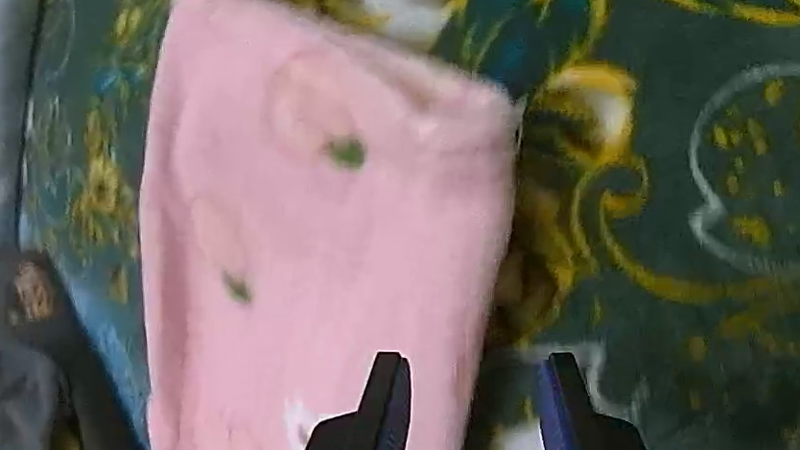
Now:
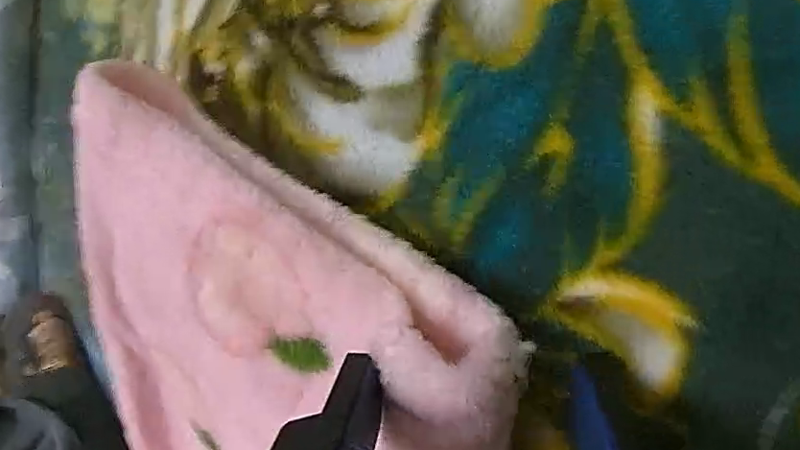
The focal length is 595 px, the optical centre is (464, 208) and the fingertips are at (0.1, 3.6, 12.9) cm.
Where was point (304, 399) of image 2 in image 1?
[350, 193]
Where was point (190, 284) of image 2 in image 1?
[266, 105]
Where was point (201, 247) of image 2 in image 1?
[282, 74]
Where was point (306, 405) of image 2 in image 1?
[354, 203]
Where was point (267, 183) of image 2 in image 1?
[334, 31]
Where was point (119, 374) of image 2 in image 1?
[148, 249]
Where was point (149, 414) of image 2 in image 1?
[171, 288]
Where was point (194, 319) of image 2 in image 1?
[262, 136]
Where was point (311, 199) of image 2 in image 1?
[368, 40]
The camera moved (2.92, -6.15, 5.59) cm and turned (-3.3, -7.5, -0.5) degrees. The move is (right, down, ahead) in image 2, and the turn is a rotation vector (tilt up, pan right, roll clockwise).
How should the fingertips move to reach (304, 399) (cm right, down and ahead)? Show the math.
Same point in image 1: (350, 193)
Lens distortion: small
Without the rotation = (350, 193) rotated by (3.3, 7.5, 0.5) degrees = (429, 158)
Disparity in y = 158 - 399 = -241 px
Pixels from centre = 158 - 208 = -50 px
Depth = (focal length · move down - pixels from centre · move ahead) / disparity = (595 · (-6.15) - (-50) · 5.59) / (-241) = (-3659.25 - (-279.5)) / (-241) = -3379.75 / (-241) = 14.0 cm
Right of the camera ≈ -4.0 cm
Down from the camera ≈ 4.8 cm
Offset = (right, down, depth) - fingertips = (-4.0, 4.8, 14.0) - (0.1, 3.6, 12.9) = (-4.1, 1.2, 1.1) cm
Between the fingers? maybe
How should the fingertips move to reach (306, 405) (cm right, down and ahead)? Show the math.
Same point in image 1: (354, 203)
Lens distortion: large, but it has little effect on this depth
Without the rotation = (354, 203) rotated by (3.3, 7.5, 0.5) degrees = (433, 168)
Disparity in y = 168 - 405 = -237 px
Pixels from centre = 168 - 208 = -40 px
Depth = (focal length · move down - pixels from centre · move ahead) / disparity = (595 · (-6.15) - (-40) · 5.59) / (-237) = (-3659.25 - (-223.6)) / (-237) = -3435.65 / (-237) = 14.5 cm
Right of the camera ≈ -4.1 cm
Down from the camera ≈ 5.1 cm
Offset = (right, down, depth) - fingertips = (-4.1, 5.1, 14.5) - (0.1, 3.6, 12.9) = (-4.2, 1.5, 1.6) cm
Between the fingers? no
